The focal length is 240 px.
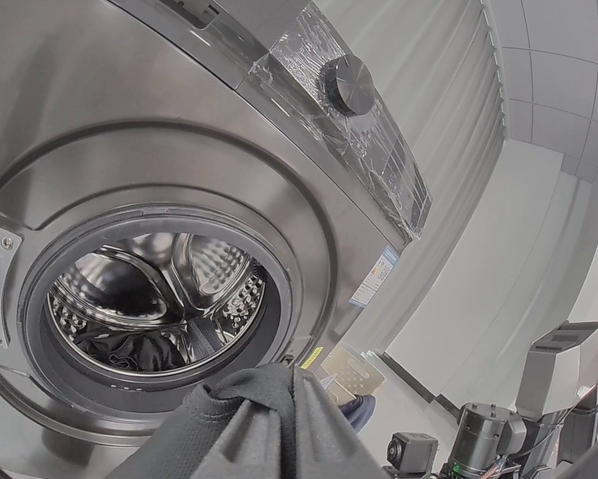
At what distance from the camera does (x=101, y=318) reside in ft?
1.435

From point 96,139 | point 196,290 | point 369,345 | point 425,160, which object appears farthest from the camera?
point 369,345

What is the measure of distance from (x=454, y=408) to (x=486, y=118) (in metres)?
2.659

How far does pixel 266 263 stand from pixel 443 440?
209.5 centimetres

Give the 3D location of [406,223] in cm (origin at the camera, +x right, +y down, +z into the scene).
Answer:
(16.8, -2.5, 36.2)

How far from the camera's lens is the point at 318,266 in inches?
12.36

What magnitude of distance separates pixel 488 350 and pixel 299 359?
7.940 feet

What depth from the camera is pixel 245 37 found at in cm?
14.4

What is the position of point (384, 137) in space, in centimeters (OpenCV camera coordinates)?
(10.5, -12.3, 27.3)

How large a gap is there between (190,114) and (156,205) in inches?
3.02

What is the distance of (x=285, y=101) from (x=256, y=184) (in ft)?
0.258

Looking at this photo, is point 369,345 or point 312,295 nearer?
point 312,295

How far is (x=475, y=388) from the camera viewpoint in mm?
1750

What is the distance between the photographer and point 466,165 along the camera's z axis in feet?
5.497

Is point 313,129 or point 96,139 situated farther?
point 313,129

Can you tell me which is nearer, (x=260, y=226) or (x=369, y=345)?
(x=260, y=226)

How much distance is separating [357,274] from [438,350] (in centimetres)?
236.3

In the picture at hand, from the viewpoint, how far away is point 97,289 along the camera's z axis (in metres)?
0.431

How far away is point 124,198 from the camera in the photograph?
15.9 cm

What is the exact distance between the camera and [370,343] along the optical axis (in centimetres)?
206.9

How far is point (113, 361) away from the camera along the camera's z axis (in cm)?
30.7

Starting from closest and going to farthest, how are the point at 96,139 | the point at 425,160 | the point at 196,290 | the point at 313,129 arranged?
1. the point at 96,139
2. the point at 313,129
3. the point at 196,290
4. the point at 425,160

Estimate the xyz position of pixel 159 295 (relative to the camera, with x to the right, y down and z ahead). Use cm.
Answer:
(-33.3, 13.4, 51.1)
